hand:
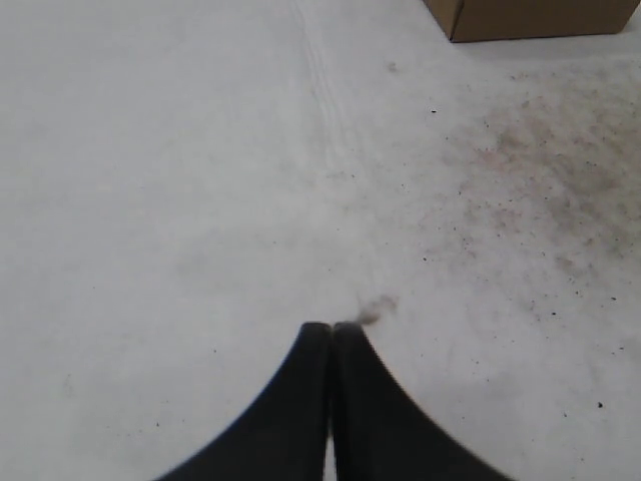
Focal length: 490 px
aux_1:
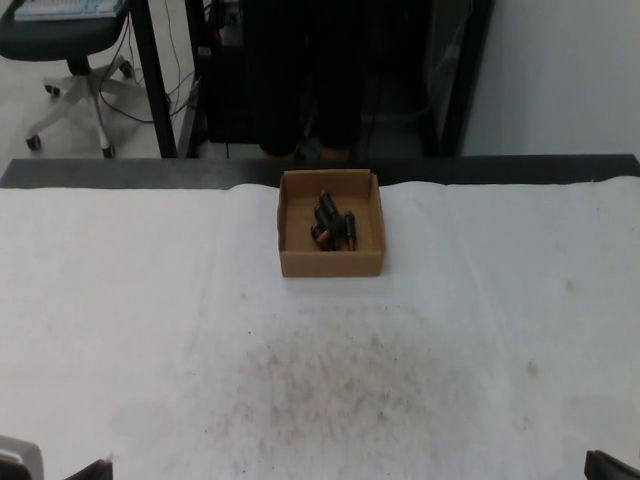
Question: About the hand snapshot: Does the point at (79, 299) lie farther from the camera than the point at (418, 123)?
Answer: no

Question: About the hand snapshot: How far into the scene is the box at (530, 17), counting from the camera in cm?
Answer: 37.9 cm

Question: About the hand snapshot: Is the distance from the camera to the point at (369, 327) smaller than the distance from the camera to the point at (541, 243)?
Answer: yes

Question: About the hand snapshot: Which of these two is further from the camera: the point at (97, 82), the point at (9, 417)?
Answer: the point at (97, 82)

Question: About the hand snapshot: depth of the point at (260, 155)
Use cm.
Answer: 28.8 cm

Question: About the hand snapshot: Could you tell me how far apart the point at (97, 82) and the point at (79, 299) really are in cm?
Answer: 16.5 cm

